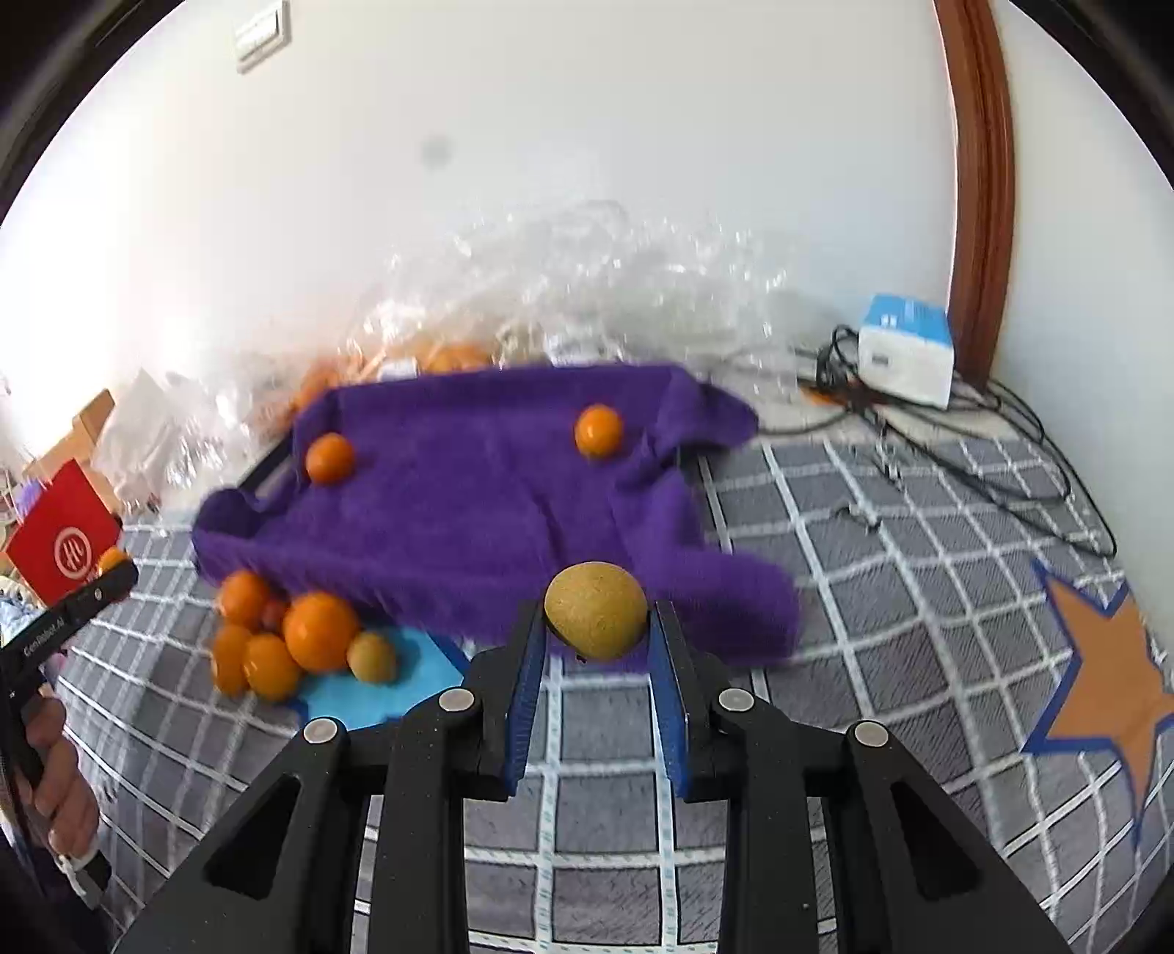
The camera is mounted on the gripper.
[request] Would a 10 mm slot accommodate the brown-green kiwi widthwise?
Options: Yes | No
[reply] No
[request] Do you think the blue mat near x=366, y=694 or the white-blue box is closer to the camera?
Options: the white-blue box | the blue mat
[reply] the blue mat
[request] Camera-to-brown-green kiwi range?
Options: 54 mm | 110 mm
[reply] 110 mm
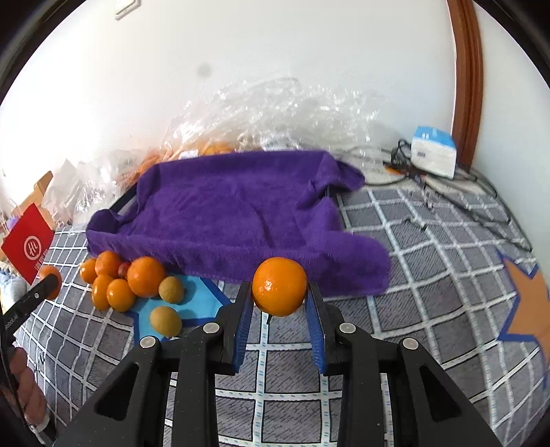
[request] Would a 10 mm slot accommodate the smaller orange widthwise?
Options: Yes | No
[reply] No
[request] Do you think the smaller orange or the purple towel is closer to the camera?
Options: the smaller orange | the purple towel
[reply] the smaller orange
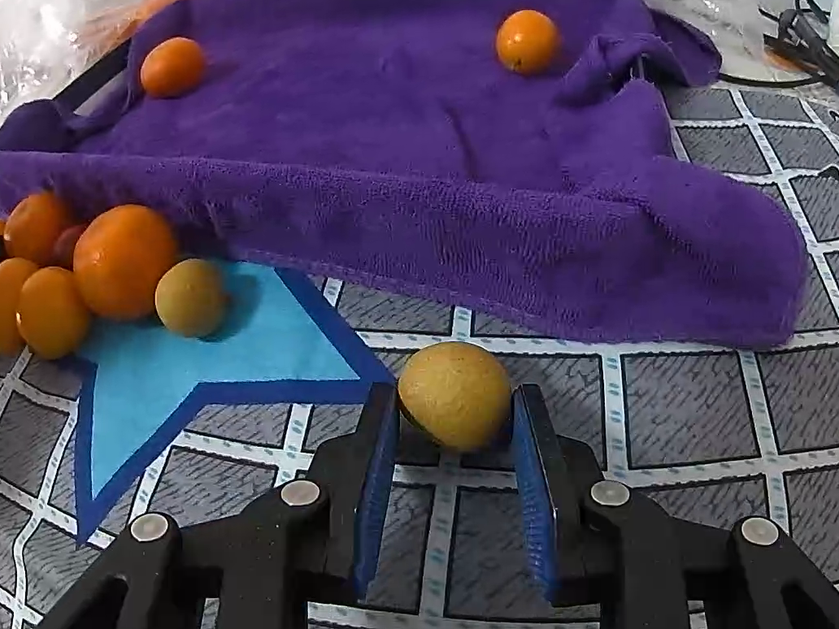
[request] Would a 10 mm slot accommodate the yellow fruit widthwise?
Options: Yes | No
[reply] No
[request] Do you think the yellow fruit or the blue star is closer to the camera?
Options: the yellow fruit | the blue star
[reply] the yellow fruit
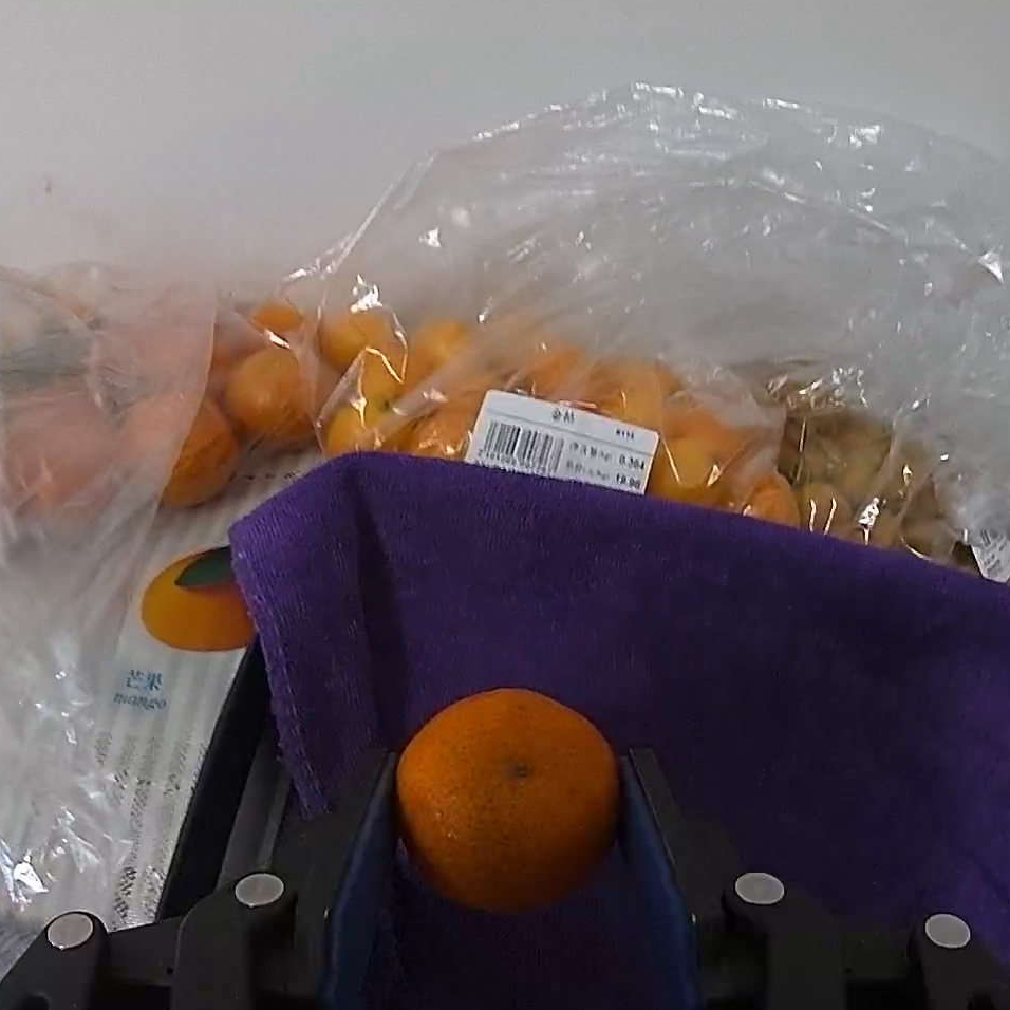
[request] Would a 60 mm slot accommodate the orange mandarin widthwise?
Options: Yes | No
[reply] Yes
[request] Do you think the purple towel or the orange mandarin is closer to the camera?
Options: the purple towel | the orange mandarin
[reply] the orange mandarin
